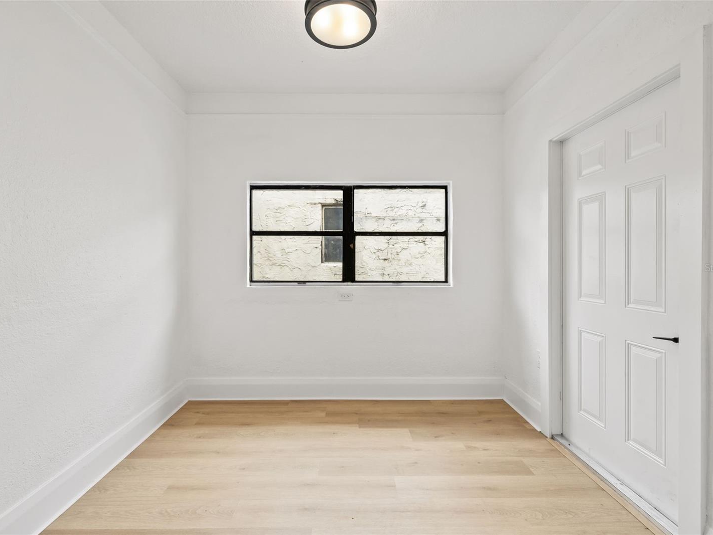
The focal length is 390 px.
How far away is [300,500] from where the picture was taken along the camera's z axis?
2.06m

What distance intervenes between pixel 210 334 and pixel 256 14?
2558 millimetres

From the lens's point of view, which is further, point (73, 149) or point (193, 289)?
point (193, 289)

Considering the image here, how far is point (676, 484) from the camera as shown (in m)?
1.87

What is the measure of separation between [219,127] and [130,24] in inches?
43.9

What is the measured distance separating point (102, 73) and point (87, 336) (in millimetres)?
1536

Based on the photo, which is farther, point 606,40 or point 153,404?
point 153,404

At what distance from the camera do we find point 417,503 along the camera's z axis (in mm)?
2045

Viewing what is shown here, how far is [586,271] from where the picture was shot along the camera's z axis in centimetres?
254

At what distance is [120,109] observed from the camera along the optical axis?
2491 mm

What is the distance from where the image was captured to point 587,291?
253 cm

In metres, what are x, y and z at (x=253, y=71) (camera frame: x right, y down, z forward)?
(-0.82, -1.56, 3.12)

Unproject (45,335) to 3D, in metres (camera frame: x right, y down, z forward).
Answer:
(-1.49, 0.32, 1.86)

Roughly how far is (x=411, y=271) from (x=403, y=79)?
1666 mm

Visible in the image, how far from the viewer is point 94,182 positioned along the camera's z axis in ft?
7.27

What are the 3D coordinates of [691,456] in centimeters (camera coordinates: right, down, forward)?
(138, 78, 166)

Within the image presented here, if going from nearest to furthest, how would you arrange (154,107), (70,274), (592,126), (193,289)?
(70,274)
(592,126)
(154,107)
(193,289)

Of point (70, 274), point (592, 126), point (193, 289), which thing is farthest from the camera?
point (193, 289)

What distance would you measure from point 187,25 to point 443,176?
2.30m

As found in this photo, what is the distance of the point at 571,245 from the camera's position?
106 inches

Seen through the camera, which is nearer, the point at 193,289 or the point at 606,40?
the point at 606,40

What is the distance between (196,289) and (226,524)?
2145 mm

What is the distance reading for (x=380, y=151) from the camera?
3.60m
